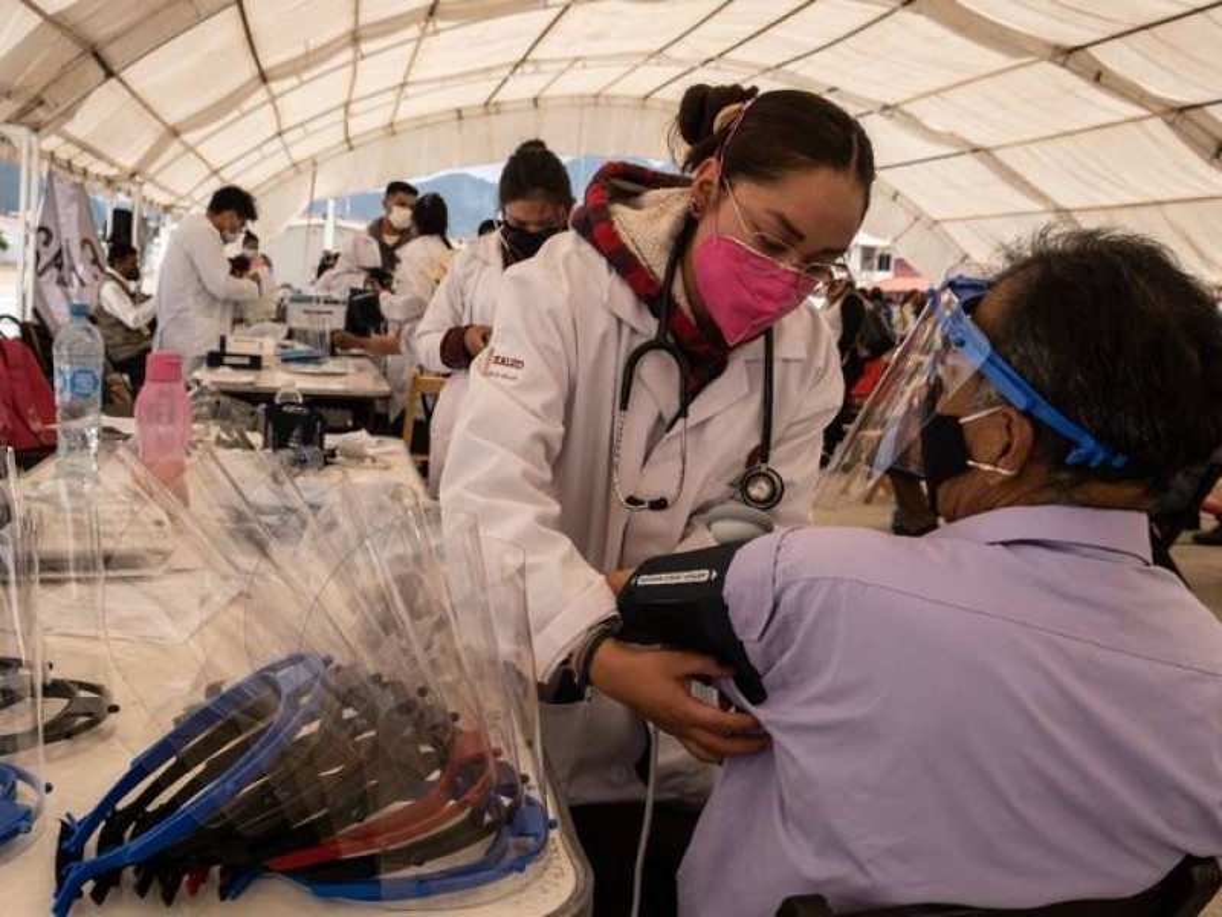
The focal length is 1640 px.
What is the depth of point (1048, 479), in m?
1.373
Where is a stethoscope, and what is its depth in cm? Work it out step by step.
Pixel: (758, 474)
Edges: (675, 239), (752, 508)
Span in pixels = √((752 - 675)² + (508 - 239)²) = 280 px
True span ≈ 31.4 cm
Depth = focal length · true span / span in pixels = 1640 · 31.4 / 280 = 183.9 cm
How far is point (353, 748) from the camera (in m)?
1.261
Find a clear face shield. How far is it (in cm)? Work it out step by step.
Pixel: (943, 399)
Edges: (821, 479), (1013, 372)
Span in pixels = √((1013 - 821)² + (479 - 372)²) = 220 px
True span ≈ 19.7 cm
Depth = focal length · true span / span in pixels = 1640 · 19.7 / 220 = 146.9 cm
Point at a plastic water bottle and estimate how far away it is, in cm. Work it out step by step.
Pixel: (78, 395)
Edges: (78, 303), (78, 477)
Span in pixels = 477 - 303 = 174 px
True span ≈ 25.8 cm
Depth = focal length · true span / span in pixels = 1640 · 25.8 / 174 = 243.2 cm
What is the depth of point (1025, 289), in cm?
136.6
